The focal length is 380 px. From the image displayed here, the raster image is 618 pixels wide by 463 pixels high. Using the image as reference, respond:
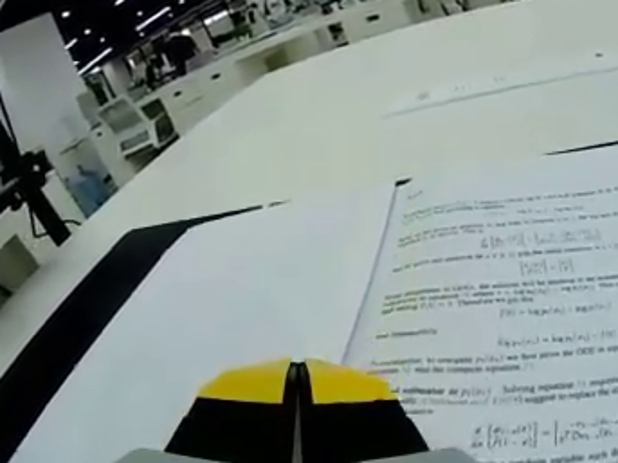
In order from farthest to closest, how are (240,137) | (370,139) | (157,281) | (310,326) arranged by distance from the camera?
(240,137)
(370,139)
(157,281)
(310,326)

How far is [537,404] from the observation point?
3.54 inches

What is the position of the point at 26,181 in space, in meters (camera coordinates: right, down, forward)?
(-0.423, -0.067, 0.452)

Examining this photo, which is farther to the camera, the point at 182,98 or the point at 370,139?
the point at 182,98

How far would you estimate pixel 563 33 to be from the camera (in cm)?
37.2

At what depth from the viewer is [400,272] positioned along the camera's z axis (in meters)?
0.16

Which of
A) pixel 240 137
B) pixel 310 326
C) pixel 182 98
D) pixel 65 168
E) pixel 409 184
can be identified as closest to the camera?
pixel 310 326

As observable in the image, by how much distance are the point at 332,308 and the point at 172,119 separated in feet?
9.42

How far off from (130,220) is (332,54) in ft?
2.09

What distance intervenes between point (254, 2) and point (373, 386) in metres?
6.06

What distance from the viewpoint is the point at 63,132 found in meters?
3.67

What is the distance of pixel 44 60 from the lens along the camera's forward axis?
3.44 meters

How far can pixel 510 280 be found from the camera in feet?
0.44

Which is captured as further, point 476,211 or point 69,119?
point 69,119

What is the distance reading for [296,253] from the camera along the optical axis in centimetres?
21.4

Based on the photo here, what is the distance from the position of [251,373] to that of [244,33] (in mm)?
5886

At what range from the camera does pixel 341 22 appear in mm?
2011

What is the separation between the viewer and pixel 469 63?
0.40 meters

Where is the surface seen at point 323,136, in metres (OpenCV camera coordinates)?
(0.015, -0.096, 0.375)

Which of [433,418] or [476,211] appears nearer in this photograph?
[433,418]

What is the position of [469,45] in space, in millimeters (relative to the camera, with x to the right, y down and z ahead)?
(234, -260, 463)

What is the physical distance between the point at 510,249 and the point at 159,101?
10.520ft
